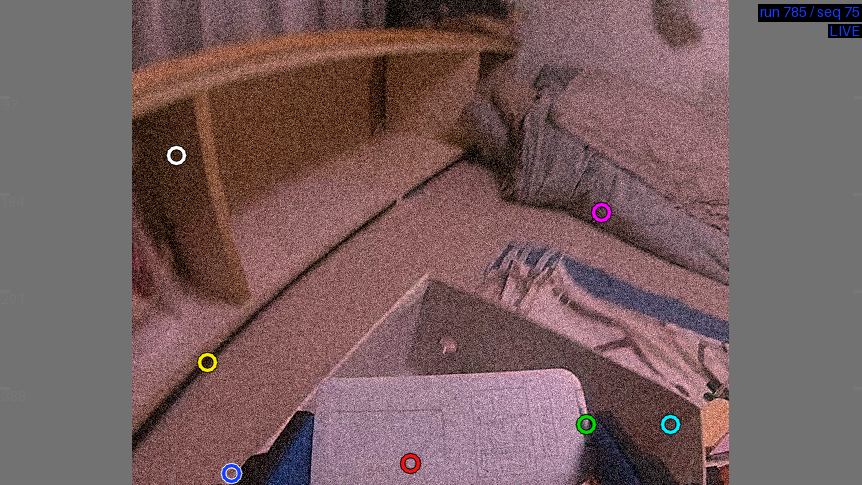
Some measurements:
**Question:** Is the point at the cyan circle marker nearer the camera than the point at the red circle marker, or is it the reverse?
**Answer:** point at the red circle marker

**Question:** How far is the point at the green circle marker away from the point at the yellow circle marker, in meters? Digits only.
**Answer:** 0.412

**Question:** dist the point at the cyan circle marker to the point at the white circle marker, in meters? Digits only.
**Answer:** 0.529

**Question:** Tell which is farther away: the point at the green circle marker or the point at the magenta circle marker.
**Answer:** point at the magenta circle marker

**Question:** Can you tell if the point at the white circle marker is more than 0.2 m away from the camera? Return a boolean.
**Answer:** true

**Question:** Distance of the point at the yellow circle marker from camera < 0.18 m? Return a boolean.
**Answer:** false

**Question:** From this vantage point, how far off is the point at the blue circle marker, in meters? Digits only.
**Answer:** 0.256

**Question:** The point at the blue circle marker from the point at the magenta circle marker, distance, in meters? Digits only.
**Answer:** 0.728

